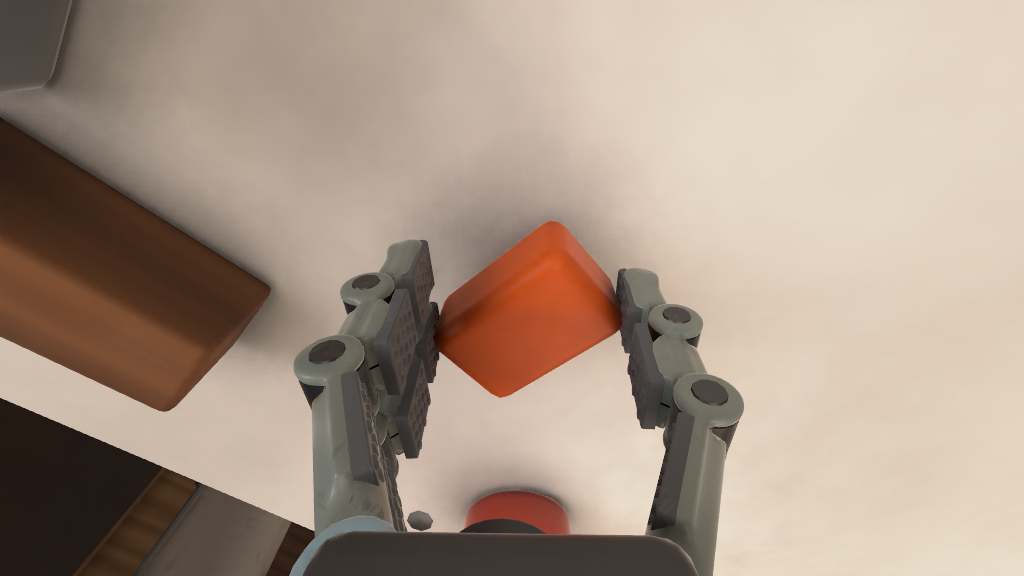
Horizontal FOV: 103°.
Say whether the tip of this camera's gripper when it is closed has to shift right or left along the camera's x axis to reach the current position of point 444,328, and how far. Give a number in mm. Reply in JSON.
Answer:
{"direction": "left", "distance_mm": 28}

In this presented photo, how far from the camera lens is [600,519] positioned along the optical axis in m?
0.30

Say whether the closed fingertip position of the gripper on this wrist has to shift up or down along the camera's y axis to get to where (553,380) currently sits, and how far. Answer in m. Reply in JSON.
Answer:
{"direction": "down", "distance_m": 0.046}

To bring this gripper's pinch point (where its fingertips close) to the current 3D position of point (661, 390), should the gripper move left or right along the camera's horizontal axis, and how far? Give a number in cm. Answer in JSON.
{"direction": "right", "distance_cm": 3.2}

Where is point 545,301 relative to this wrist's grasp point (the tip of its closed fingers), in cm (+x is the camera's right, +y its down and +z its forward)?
(0.6, -0.1, -1.5)

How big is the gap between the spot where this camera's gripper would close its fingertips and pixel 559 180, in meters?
0.06

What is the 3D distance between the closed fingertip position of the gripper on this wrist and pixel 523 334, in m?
0.01

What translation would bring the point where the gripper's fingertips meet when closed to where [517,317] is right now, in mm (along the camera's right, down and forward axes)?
(-3, 5, -12)

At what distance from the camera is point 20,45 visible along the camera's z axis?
0.429ft

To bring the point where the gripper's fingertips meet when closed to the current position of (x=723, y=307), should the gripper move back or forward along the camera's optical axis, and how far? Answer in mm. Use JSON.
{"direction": "forward", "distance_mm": 50}

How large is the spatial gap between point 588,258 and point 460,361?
0.06 metres

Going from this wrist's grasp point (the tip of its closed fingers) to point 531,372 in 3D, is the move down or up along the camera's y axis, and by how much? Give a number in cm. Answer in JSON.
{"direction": "down", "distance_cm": 2.6}

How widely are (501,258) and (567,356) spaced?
0.04 m

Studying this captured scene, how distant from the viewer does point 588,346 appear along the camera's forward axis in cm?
14.0

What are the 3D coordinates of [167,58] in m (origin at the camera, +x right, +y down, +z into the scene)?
(-0.124, -0.083, 0.146)

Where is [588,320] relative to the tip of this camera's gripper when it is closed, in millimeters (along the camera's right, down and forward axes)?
(21, 6, -12)

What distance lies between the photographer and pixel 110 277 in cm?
14.8

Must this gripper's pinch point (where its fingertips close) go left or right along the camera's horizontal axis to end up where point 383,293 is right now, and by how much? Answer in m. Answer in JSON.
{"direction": "left", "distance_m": 0.040}

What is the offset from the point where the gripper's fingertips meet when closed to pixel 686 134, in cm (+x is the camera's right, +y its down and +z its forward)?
(6.2, -6.3, 0.9)

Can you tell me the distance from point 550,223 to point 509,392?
65 millimetres
